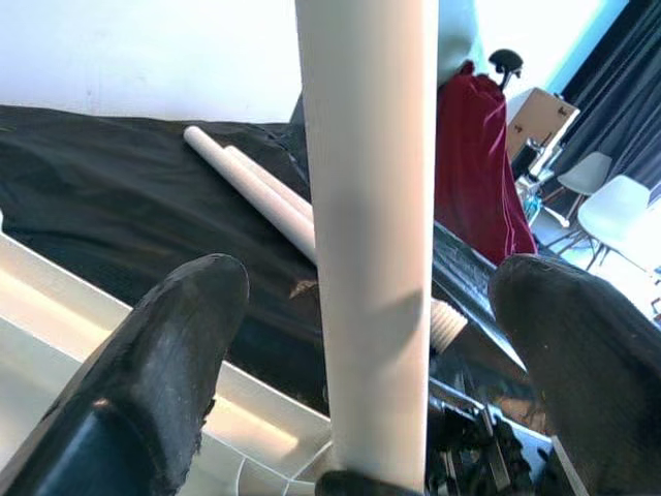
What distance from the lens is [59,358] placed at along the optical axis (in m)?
0.258

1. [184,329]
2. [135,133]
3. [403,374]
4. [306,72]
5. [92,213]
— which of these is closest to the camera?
[184,329]

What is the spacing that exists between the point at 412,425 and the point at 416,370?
0.076 feet

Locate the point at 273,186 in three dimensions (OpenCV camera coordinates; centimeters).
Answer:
(-8.4, -8.4, 58.0)

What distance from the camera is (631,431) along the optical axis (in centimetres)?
6.2

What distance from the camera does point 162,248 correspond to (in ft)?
1.410

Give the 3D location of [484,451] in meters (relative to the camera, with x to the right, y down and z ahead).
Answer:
(0.078, 0.105, 0.216)

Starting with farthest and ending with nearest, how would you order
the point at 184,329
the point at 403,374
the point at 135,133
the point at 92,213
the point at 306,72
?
the point at 135,133 → the point at 92,213 → the point at 403,374 → the point at 306,72 → the point at 184,329

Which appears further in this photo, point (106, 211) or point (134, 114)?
point (134, 114)

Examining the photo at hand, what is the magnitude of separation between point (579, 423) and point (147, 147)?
0.618 m

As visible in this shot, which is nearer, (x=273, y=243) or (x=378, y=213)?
(x=378, y=213)

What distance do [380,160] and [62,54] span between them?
574mm

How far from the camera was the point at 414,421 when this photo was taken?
13.3cm

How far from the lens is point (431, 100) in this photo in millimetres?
98

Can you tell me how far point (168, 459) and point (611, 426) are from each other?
0.069 m

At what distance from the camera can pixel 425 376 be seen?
12.8 cm

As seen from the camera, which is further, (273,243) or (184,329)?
(273,243)

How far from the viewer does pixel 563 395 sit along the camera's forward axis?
0.075 m

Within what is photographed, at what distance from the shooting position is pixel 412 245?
103 mm

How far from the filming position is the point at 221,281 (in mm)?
87

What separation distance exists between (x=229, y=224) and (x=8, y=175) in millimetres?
227

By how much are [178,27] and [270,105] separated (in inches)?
10.58

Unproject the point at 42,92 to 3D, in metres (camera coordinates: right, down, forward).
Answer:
(-0.356, -0.189, 0.510)
